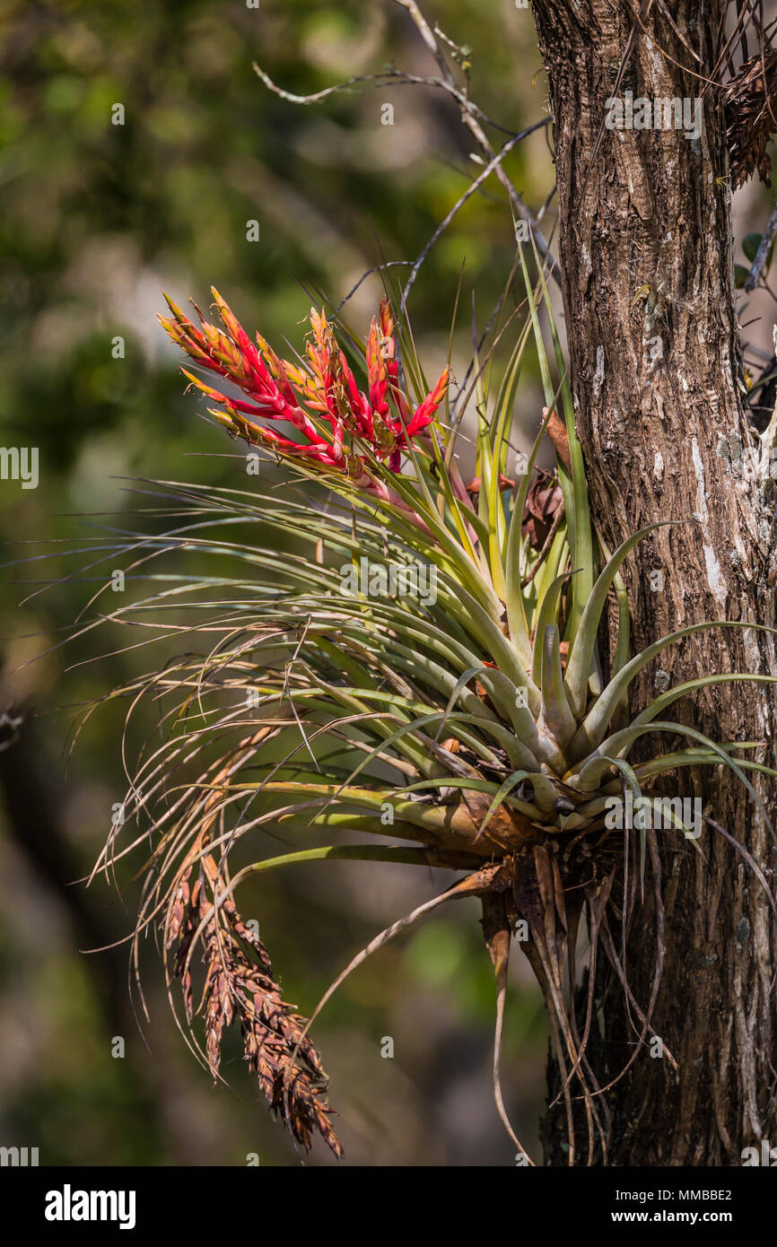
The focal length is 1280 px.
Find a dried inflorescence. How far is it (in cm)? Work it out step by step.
Position in the image: (249, 1007)
Edge pixels: (179, 879), (339, 1156)
Apparent span = √((339 − 179)² + (1156 − 879)²) = 320 px
Actual span ≈ 18.9 cm
Depth = focal length × actual span ÷ apparent span = 1280 × 18.9 ÷ 320 = 75.6 cm
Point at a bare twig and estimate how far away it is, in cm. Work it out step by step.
Position in the image: (464, 200)
Edge pixels: (402, 300), (536, 121)
Apparent span = √((536 − 402)² + (300 − 121)²) = 224 px
Actual span ≈ 13.4 cm
Depth = focal length × actual span ÷ apparent span = 1280 × 13.4 ÷ 224 = 76.6 cm
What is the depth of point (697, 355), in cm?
74.2
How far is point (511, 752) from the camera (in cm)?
72.5
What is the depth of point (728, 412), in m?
0.750
